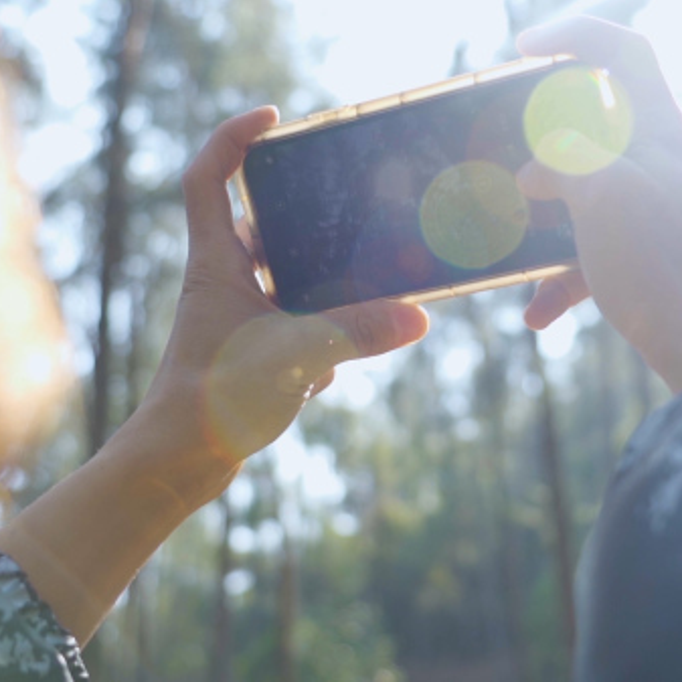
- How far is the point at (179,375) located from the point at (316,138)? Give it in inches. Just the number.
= 4.7
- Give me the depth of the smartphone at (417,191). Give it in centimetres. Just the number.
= 49.9
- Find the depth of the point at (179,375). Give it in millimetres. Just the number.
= 433
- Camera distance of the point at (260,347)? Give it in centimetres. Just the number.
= 46.4
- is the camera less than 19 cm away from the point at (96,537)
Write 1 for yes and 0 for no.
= 0
